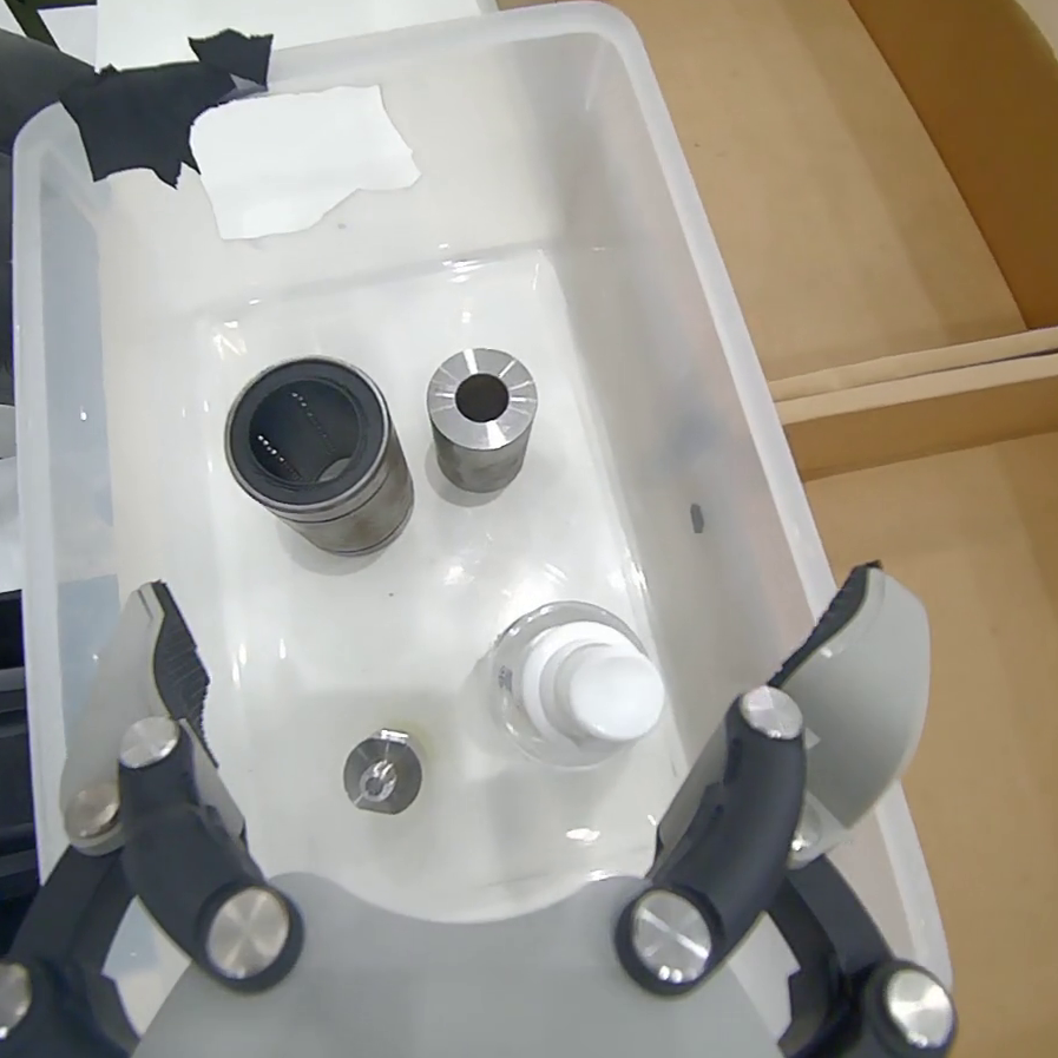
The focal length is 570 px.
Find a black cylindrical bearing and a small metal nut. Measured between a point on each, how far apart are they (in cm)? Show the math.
Black cylindrical bearing: at (319, 454), depth ~ 22.2 cm
Small metal nut: at (382, 777), depth ~ 17.2 cm
Gap across the image ~ 11.2 cm
Depth gap = 22.2 - 17.2 = 5.0 cm
Total distance = sqrt(gap across the image**2 + depth gap**2) = sqrt(11.2**2 + 5.0**2) = 12.3 cm
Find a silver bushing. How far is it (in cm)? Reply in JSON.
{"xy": [483, 420], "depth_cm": 20.6}
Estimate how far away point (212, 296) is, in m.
0.25
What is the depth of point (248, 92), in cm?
17.1
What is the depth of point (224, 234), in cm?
22.1
